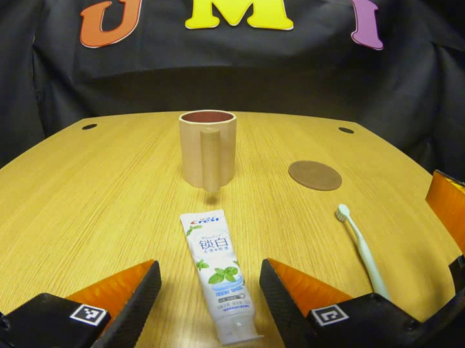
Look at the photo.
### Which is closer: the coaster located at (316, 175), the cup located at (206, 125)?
The cup.

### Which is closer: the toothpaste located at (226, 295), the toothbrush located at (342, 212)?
The toothpaste.

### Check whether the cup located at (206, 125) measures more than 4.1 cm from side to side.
Yes.

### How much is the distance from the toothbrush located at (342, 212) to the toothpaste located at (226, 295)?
Just about 17.8 cm.

